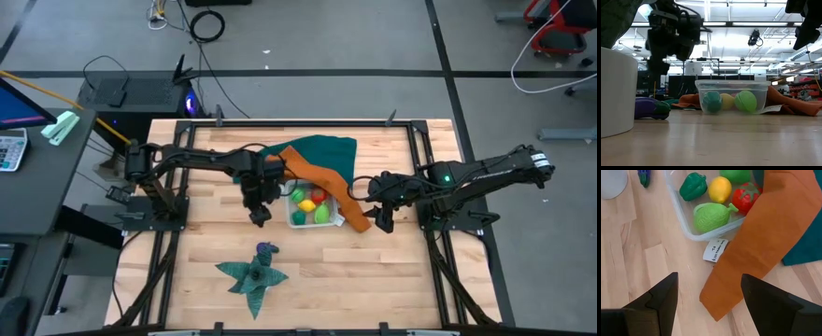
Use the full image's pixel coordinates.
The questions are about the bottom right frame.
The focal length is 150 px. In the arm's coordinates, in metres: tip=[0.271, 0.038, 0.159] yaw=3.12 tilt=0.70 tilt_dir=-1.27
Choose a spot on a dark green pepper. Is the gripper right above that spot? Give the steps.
Dark green pepper: pixel (693, 186)
Going straight down, the gripper lands at: (722, 291)
Error right in the picture ~ -0.043 m
Error up in the picture ~ 0.188 m
Picture right, in the arm's axes = (cos(yaw), sin(yaw)) = (cos(3.12), sin(3.12)) = (-1.000, 0.022)
Picture up, in the arm's axes = (-sin(yaw), cos(yaw)) = (-0.022, -1.000)
Move = error right * picture right + error up * picture up = -0.043 * (-1.000, 0.022) + 0.188 * (-0.022, -1.000) = (0.039, -0.189) m
Target = tip + move = (0.271, 0.038) + (0.039, -0.189) = (0.310, -0.151) m
Length of the move = sqrt(0.039**2 + (-0.189)**2) = 0.193 m
Lined up (within 0.02 m)? 0.193 >= 0.02, so no
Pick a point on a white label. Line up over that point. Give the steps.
White label: pixel (714, 249)
Going straight down, the gripper lands at: (722, 291)
Error right in the picture ~ -0.012 m
Error up in the picture ~ 0.075 m
Picture right, in the arm's axes = (cos(yaw), sin(yaw)) = (cos(3.12), sin(3.12)) = (-1.000, 0.022)
Picture up, in the arm's axes = (-sin(yaw), cos(yaw)) = (-0.022, -1.000)
Move = error right * picture right + error up * picture up = -0.012 * (-1.000, 0.022) + 0.075 * (-0.022, -1.000) = (0.010, -0.075) m
Target = tip + move = (0.271, 0.038) + (0.010, -0.075) = (0.281, -0.037) m
Length of the move = sqrt(0.010**2 + (-0.075)**2) = 0.076 m
Already lined up (within 0.02 m)? 0.076 >= 0.02, so no
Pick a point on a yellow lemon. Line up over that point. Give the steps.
Yellow lemon: pixel (720, 189)
Going straight down, the gripper lands at: (722, 291)
Error right in the picture ~ 0.007 m
Error up in the picture ~ 0.174 m
Picture right, in the arm's axes = (cos(yaw), sin(yaw)) = (cos(3.12), sin(3.12)) = (-1.000, 0.022)
Picture up, in the arm's axes = (-sin(yaw), cos(yaw)) = (-0.022, -1.000)
Move = error right * picture right + error up * picture up = 0.007 * (-1.000, 0.022) + 0.174 * (-0.022, -1.000) = (-0.011, -0.174) m
Target = tip + move = (0.271, 0.038) + (-0.011, -0.174) = (0.260, -0.136) m
Length of the move = sqrt((-0.011)**2 + (-0.174)**2) = 0.174 m
Already lined up (within 0.02 m)? 0.174 >= 0.02, so no
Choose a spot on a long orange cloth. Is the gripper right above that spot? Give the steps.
Long orange cloth: pixel (769, 234)
Going straight down, the gripper lands at: (722, 291)
Error right in the picture ~ 0.069 m
Error up in the picture ~ 0.072 m
Picture right, in the arm's axes = (cos(yaw), sin(yaw)) = (cos(3.12), sin(3.12)) = (-1.000, 0.022)
Picture up, in the arm's axes = (-sin(yaw), cos(yaw)) = (-0.022, -1.000)
Move = error right * picture right + error up * picture up = 0.069 * (-1.000, 0.022) + 0.072 * (-0.022, -1.000) = (-0.071, -0.070) m
Target = tip + move = (0.271, 0.038) + (-0.071, -0.070) = (0.200, -0.032) m
Length of the move = sqrt((-0.071)**2 + (-0.070)**2) = 0.100 m
Lined up (within 0.02 m)? 0.100 >= 0.02, so no
